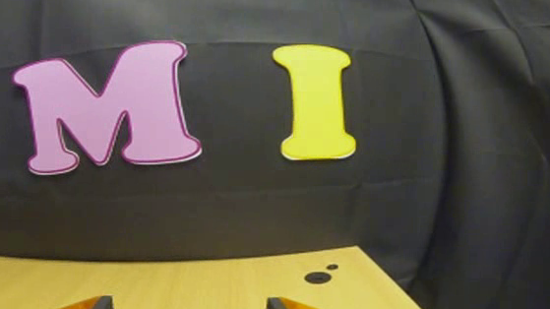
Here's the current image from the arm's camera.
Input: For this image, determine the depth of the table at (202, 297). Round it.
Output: Maybe 0.49 m.
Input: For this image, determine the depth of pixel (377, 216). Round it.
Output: Maybe 0.70 m.
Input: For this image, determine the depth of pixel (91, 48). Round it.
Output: Maybe 0.48 m.
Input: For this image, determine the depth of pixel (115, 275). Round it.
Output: Maybe 0.55 m.
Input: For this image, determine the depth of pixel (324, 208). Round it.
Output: Maybe 0.67 m.
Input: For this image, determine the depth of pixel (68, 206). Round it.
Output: Maybe 0.53 m.
